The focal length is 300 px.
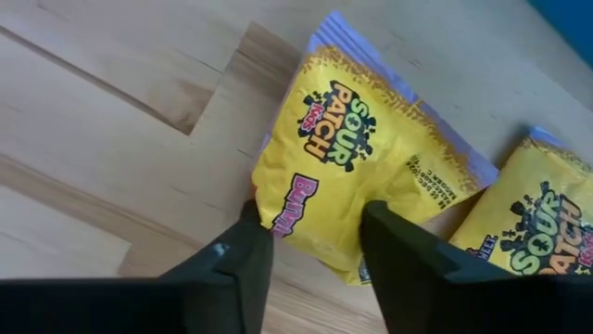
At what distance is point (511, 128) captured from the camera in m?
0.118

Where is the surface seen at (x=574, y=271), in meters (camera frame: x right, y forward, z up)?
(0.106, 0.114, -0.040)

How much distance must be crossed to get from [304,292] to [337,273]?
0.083 feet

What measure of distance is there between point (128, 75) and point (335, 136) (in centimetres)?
7.0

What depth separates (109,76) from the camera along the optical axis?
9.7 cm

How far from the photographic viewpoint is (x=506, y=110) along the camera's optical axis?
11.6 centimetres

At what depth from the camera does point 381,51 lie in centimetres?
10.6

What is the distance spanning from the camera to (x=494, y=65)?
0.367ft

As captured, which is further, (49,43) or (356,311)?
(356,311)

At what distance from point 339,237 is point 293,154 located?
0.099ft

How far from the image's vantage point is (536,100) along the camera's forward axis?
11.7 cm

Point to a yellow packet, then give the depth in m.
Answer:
(372,139), 0.092 m

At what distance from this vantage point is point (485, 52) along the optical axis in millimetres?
110

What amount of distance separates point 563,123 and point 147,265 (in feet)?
0.560

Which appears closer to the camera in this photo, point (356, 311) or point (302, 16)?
point (302, 16)

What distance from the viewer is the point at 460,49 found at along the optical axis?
10.9 cm

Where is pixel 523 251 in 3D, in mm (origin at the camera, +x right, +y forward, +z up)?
(86, 113, -33)
